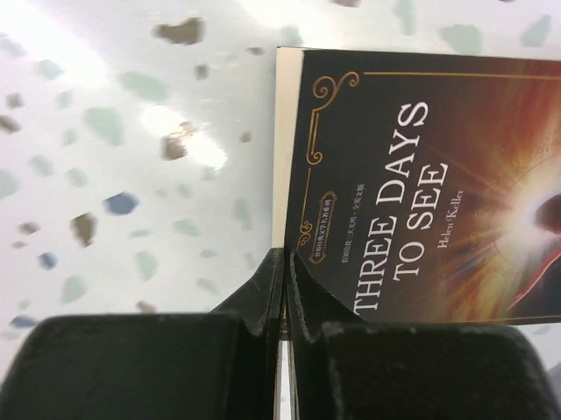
Camera distance of the spot at column 230, row 251 (centimetres)? Roughly is fine. Just the number.
Answer:
19
Camera distance of the spot at column 33, row 42 (centimetres)? Roughly is fine. Just the number.
Answer:
14
Camera distance of the spot at column 380, row 70 (centimetres)? Roughly is fine. Just the number.
Answer:
15
Camera distance of the spot at column 490, row 359 (centimetres)? Roughly is fine. Just the number.
Answer:
3
Camera distance of the spot at column 540, row 356 (centimetres)? Roughly is fine. Just the number.
Answer:
24
Camera distance of the spot at column 405, row 313 (centimetres)? Roughly is fine. Just the number.
Answer:
20
what depth is the spot at column 479, row 85 at
I need it in centimetres. Roughly is fine. Just the number.
Answer:
15
